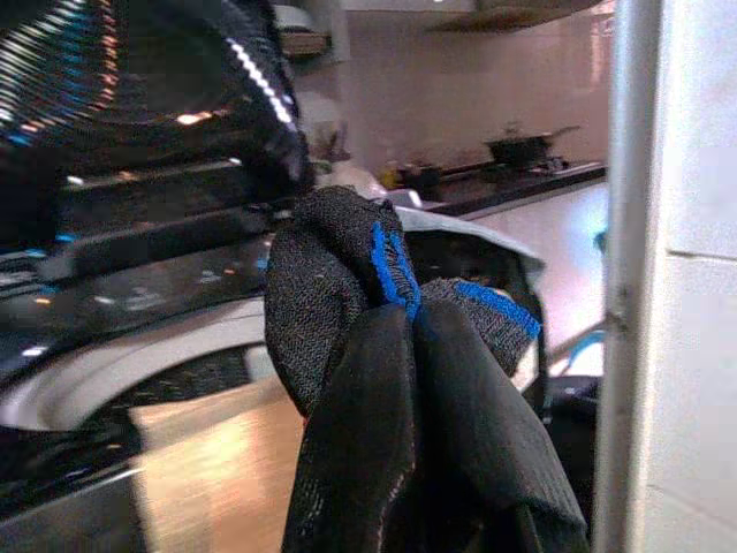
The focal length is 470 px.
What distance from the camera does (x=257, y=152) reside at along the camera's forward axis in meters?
0.584

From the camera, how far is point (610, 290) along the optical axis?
437mm

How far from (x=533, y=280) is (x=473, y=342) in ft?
1.280

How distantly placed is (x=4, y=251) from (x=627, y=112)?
602mm

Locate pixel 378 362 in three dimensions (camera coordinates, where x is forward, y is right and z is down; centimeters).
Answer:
(6.9, 0.1, 1.3)

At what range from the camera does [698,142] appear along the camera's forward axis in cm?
35.3

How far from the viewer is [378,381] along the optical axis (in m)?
0.066

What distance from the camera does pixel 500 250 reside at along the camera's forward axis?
46.6cm

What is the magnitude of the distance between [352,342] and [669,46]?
0.395 metres

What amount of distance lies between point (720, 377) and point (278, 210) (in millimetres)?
508

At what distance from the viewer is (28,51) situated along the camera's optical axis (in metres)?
0.447

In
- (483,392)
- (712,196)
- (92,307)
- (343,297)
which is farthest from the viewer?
(92,307)

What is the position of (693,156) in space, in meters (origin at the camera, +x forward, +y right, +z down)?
(0.357, 0.248, -0.093)

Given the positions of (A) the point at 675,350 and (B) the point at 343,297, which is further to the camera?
(A) the point at 675,350

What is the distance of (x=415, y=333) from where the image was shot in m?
0.084

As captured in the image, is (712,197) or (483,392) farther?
(712,197)

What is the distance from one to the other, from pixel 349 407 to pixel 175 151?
544 millimetres

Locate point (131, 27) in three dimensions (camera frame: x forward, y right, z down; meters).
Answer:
(0.487, -0.253, -0.263)

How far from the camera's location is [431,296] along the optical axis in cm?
11.6

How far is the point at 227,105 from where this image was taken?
54.9 cm

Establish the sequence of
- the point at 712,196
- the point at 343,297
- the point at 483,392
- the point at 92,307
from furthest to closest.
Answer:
the point at 92,307, the point at 712,196, the point at 343,297, the point at 483,392

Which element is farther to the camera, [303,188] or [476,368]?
[303,188]

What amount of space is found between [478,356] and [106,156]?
0.539m
